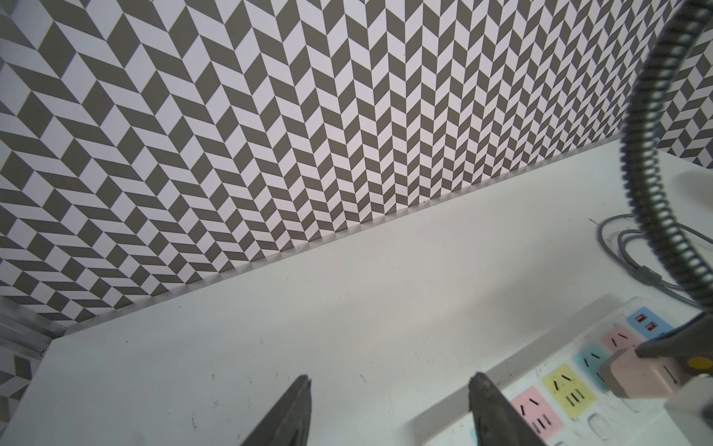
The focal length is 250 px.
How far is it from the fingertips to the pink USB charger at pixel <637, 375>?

23.7 centimeters

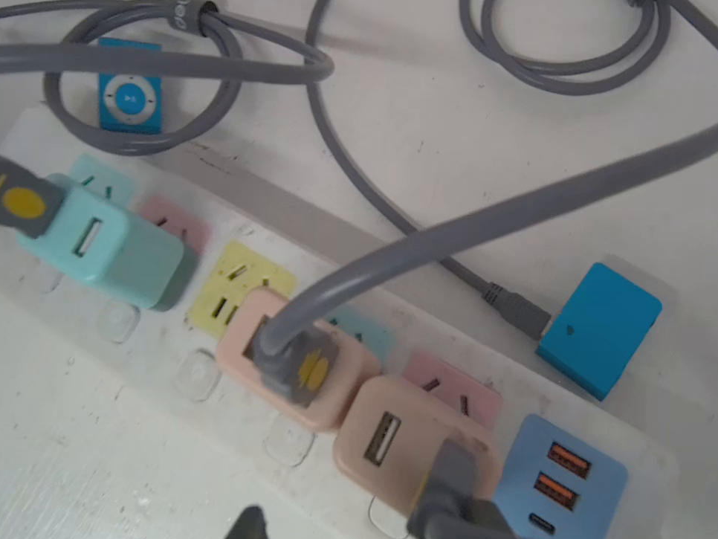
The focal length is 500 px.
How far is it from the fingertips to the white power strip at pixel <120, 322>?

13.3 centimeters

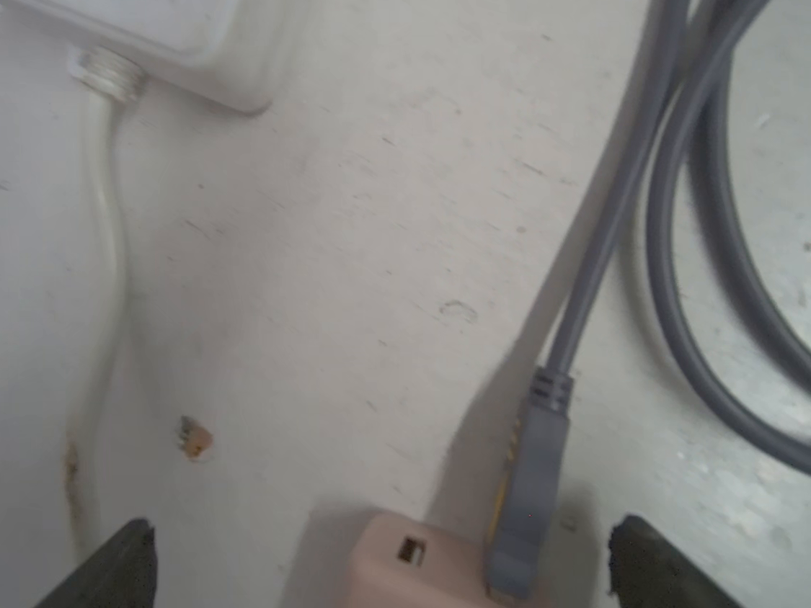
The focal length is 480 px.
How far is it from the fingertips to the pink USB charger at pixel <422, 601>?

1.6 centimeters

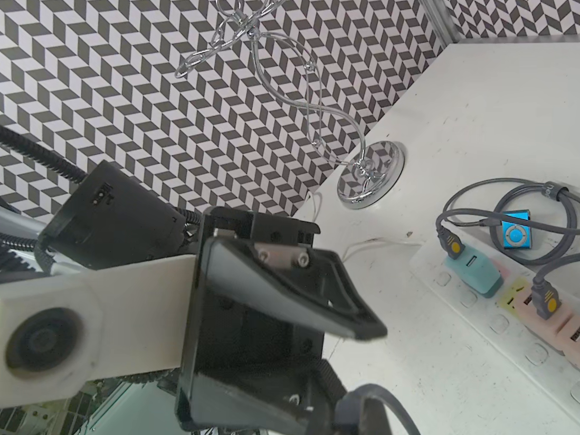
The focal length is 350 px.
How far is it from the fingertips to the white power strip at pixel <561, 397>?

28.1 centimeters

